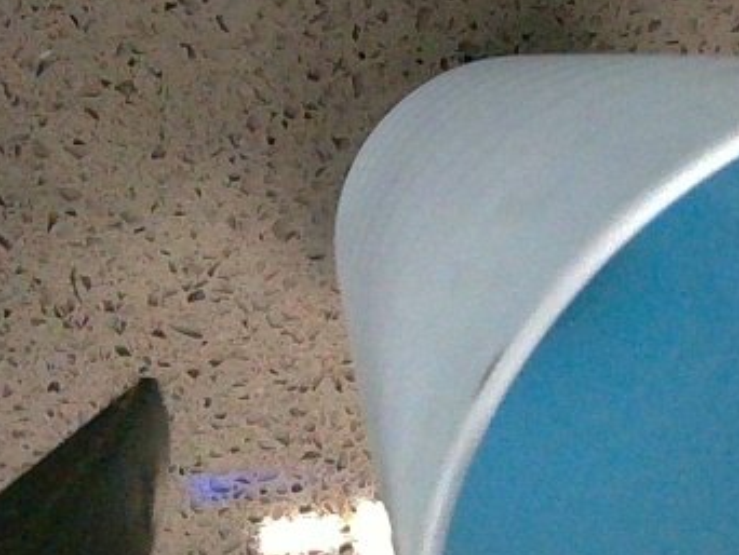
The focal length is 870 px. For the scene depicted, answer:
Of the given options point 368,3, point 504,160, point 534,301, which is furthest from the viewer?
point 368,3

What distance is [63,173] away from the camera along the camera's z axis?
141 mm

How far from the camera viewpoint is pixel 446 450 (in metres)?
0.061

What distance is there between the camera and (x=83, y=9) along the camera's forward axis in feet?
0.448

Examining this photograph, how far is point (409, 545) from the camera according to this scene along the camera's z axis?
0.066m

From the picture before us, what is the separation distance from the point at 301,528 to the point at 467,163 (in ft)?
0.299

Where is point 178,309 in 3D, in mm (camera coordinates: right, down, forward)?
(-32, 5, 148)

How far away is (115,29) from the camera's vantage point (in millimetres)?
138

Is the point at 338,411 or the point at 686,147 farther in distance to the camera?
the point at 338,411

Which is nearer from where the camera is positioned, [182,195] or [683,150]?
[683,150]

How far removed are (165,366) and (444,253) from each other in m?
0.083

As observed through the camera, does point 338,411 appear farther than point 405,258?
Yes

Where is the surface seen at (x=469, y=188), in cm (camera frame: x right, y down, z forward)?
(1.0, -0.9, 8.5)

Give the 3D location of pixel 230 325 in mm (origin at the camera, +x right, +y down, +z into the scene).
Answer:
(-24, 8, 149)

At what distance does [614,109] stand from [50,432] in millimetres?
113

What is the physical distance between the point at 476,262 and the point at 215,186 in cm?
8.1

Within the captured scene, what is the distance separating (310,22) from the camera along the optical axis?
141mm

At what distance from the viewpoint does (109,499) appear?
0.086 meters

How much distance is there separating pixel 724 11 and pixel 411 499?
0.121m

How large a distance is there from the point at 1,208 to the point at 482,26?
85 mm

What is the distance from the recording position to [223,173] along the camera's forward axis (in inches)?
5.66

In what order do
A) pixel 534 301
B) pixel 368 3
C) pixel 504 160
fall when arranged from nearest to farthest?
pixel 534 301, pixel 504 160, pixel 368 3

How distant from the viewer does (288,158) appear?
0.145 meters
